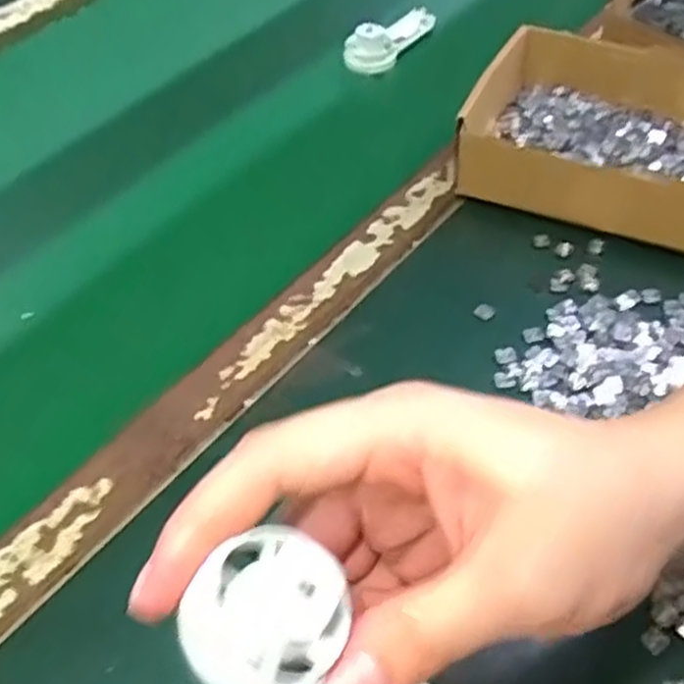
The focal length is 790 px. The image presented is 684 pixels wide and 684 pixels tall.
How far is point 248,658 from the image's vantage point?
0.186 m

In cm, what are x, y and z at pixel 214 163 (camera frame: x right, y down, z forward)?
(-10.4, -14.6, 66.9)

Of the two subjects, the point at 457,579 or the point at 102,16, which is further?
the point at 102,16

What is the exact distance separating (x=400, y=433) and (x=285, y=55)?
21.32 inches

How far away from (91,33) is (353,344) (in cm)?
49.2

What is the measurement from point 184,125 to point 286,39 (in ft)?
0.368

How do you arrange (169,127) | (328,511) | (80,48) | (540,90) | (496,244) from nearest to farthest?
1. (328,511)
2. (496,244)
3. (540,90)
4. (169,127)
5. (80,48)

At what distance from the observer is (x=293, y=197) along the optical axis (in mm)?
705

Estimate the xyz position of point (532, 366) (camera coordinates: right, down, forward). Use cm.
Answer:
(10.4, 1.4, 42.3)

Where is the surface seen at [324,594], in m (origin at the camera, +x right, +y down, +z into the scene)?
(-0.004, 0.065, 0.200)

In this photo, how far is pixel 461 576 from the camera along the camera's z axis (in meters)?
0.196

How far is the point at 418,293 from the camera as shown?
46.4cm

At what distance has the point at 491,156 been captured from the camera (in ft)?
1.575

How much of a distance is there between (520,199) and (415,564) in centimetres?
30.9

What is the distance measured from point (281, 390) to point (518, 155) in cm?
19.9

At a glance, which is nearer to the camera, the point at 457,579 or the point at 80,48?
the point at 457,579

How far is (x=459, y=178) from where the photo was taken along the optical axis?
50.6cm

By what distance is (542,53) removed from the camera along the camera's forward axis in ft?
1.811

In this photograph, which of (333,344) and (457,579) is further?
(333,344)

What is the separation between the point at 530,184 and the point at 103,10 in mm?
490

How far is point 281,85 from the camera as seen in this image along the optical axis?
682mm

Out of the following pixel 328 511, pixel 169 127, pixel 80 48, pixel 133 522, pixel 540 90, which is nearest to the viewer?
pixel 328 511

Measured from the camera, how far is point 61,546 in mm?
373
